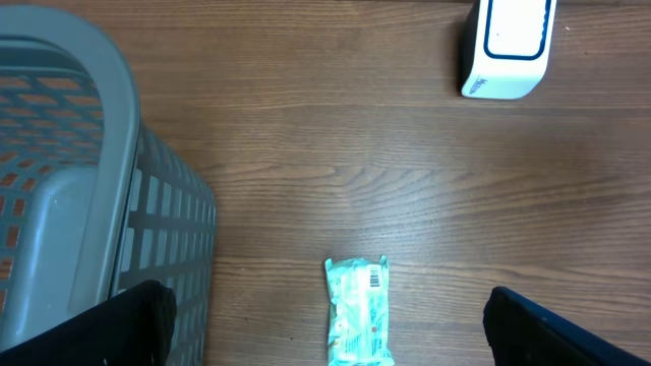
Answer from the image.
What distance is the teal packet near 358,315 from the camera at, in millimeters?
382 mm
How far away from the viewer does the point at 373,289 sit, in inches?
15.4 in
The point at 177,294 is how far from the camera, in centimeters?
27.7 cm
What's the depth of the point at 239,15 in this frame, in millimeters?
483 mm
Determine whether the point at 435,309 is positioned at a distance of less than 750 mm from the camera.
yes
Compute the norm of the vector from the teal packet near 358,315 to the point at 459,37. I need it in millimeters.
404 mm
